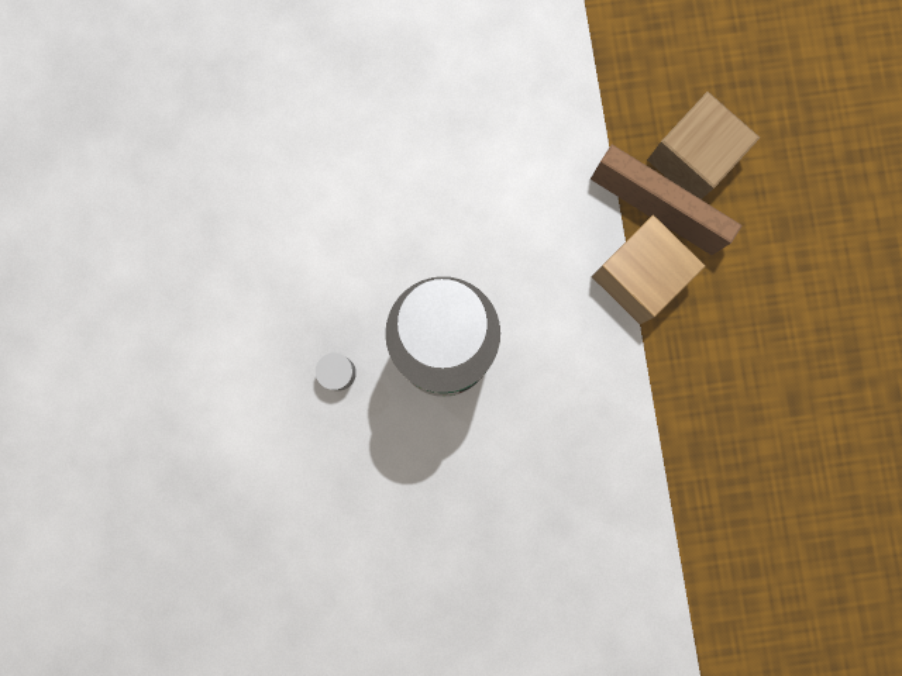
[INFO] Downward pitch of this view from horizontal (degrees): 85°
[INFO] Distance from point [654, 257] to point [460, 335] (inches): 5in
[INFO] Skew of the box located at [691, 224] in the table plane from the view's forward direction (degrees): 59°
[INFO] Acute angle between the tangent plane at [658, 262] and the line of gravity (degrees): 90°
